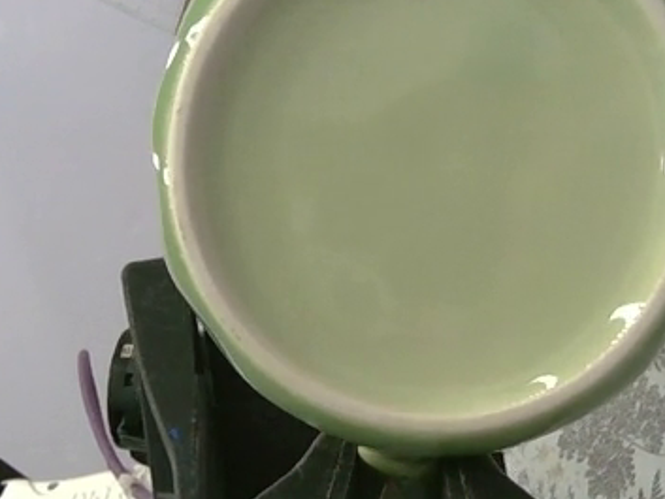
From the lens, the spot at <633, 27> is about 9.2cm away.
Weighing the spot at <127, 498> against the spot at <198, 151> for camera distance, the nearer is the spot at <198, 151>.
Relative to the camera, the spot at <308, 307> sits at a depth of 9.9cm.
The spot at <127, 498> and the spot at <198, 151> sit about 35.7cm from each other.
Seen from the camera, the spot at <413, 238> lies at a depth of 9.6cm.
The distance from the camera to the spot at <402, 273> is 9.7cm.
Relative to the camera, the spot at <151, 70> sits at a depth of 79.3cm.
